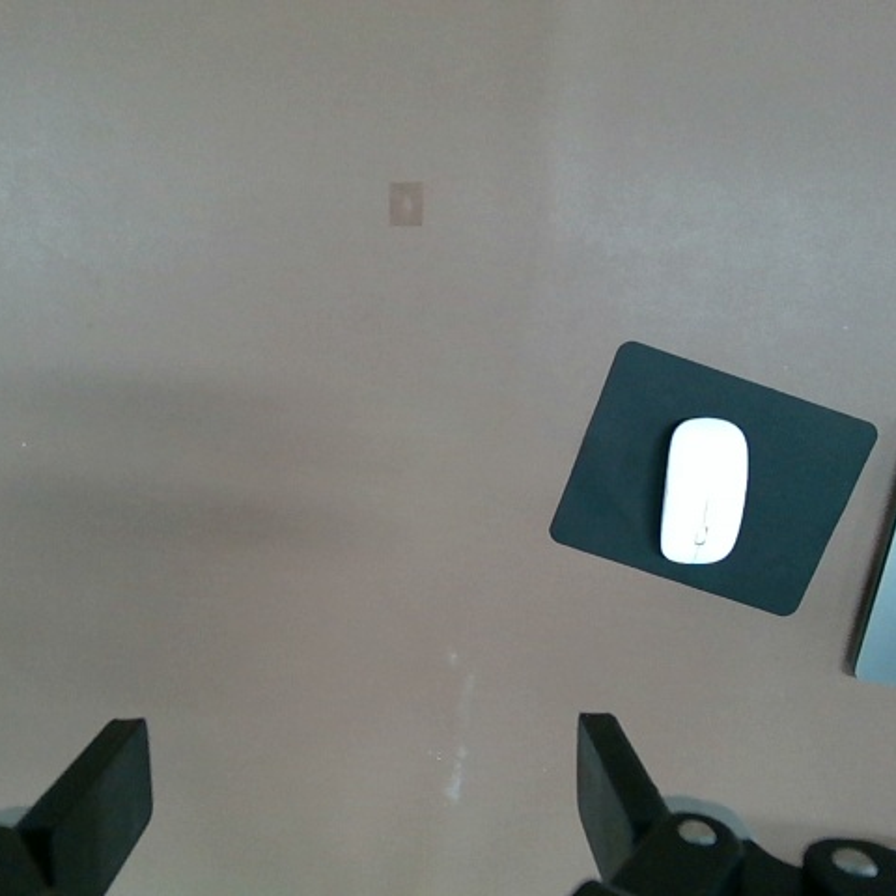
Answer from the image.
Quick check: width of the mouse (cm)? About 5.8 cm.
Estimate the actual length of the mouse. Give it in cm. Around 10.8 cm long.
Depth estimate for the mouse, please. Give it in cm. It's about 52.1 cm away.
